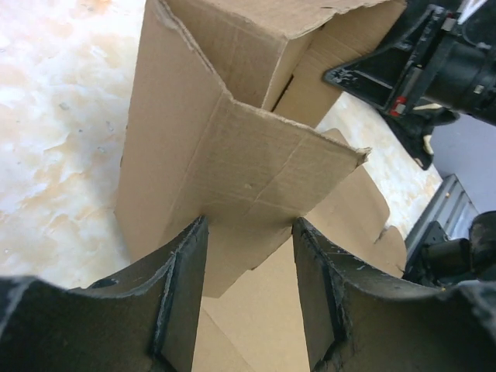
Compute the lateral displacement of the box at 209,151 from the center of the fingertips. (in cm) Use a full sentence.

To line the gripper up with the box at 209,151, it needs to move 1.7 centimetres left.

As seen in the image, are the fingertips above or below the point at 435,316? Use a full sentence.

In the image, the fingertips are above the point at 435,316.

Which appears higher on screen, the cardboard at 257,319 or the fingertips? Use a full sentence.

In the picture, the fingertips appear higher than the cardboard at 257,319.

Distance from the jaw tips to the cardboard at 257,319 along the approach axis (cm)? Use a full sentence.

Only counting the approach direction, the cardboard at 257,319 is forward of the fingertip plane by 0.6 centimetres.

